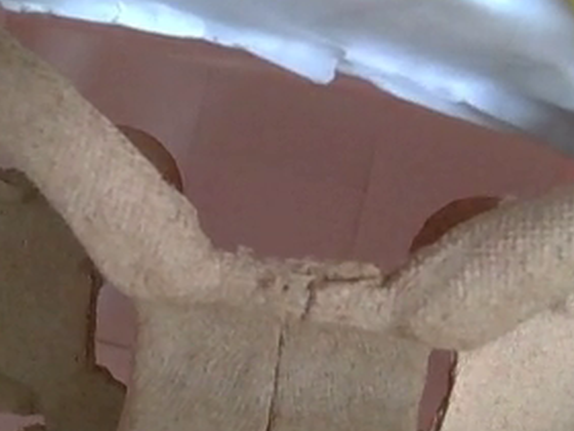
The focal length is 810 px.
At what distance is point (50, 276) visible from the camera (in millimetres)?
106

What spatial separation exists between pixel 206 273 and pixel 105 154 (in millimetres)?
13

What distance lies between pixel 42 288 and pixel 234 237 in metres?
0.184

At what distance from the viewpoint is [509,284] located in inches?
2.67

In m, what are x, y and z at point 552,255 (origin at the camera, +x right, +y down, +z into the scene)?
(0.022, 0.003, 0.067)

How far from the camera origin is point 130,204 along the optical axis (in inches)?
2.60

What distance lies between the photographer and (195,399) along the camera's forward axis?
0.071 m

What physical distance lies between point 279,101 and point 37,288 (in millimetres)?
190

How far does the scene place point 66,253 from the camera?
0.341 feet

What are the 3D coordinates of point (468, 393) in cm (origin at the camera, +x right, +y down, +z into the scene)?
(2.5, 2.4, 11.3)

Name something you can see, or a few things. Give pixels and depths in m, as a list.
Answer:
- cardboard handle [261,409]: 0.071 m

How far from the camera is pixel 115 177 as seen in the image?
0.216 ft

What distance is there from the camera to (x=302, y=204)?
292 mm

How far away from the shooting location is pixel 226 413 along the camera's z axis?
7.1cm
